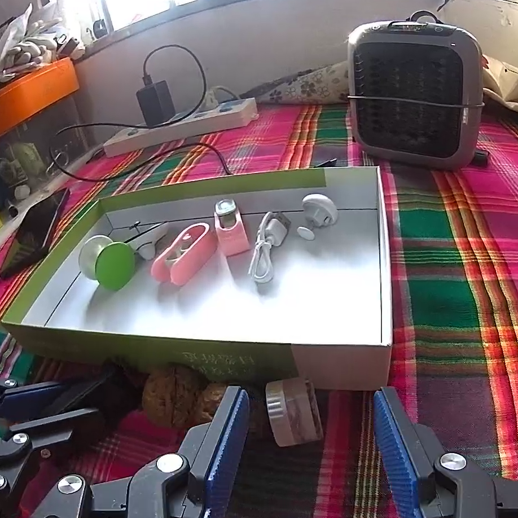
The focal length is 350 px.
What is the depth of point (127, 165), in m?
0.42
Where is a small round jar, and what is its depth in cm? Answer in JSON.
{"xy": [293, 410], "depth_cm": 12.8}
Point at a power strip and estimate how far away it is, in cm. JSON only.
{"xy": [180, 128], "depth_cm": 43.5}
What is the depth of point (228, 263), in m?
0.22
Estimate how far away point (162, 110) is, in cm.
43.7
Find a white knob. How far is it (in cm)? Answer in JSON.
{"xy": [319, 213], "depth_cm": 22.0}
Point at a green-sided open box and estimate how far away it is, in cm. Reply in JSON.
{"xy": [344, 351], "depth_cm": 12.9}
